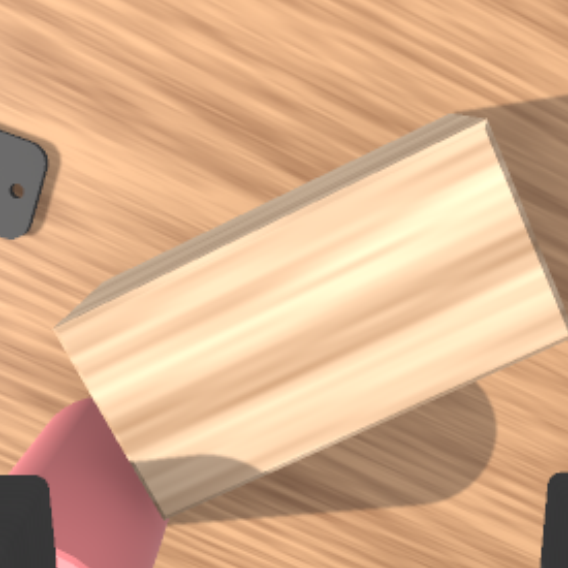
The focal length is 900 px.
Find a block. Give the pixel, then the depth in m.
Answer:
(317,314), 0.199 m

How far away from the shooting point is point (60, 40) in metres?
0.242

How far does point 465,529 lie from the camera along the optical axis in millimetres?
267

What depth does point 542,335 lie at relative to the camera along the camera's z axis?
0.199m

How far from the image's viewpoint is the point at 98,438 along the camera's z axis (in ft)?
0.752

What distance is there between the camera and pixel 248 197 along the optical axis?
24.9 centimetres

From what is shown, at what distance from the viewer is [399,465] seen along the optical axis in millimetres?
264

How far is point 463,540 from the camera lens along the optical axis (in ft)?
0.879

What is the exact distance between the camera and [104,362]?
0.665 ft

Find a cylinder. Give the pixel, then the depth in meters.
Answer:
(91, 566), 0.177 meters
